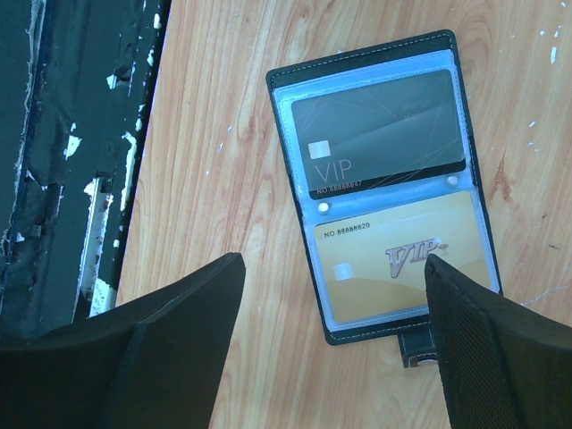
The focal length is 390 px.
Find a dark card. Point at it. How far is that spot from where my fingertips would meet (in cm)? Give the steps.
Where the fingertips would meet: at (329, 263), depth ≈ 14.9 cm
Dark card: at (378, 133), depth ≈ 20.4 cm
Forward = object depth − fingertip depth = 20.4 − 14.9 = 5.5 cm
Right of the fingertips ≈ 2.4 cm
Down from the fingertips ≈ -6.1 cm
Straight-line distance = √(forward² + right² + down²) = √(5.5² + 2.4² + (-6.1)²) = 8.6 cm
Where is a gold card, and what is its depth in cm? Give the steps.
Location: (375, 246)
Edges: (324, 276), (480, 239)
Size in pixels = √((480 − 324)² + (276 − 239)²) = 160 px
True size ≈ 8.5 cm
Depth = focal length × true size / size in pixels = 390 × 8.5 / 160 = 20.7 cm
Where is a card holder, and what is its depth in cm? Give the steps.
Location: (371, 109)
Edges: (358, 50), (428, 361)
Size in pixels = √((428 − 358)² + (361 − 50)²) = 319 px
True size ≈ 17.5 cm
Depth = focal length × true size / size in pixels = 390 × 17.5 / 319 = 21.4 cm
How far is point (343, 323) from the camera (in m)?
0.208
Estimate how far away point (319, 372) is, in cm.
22.7
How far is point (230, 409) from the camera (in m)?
0.232
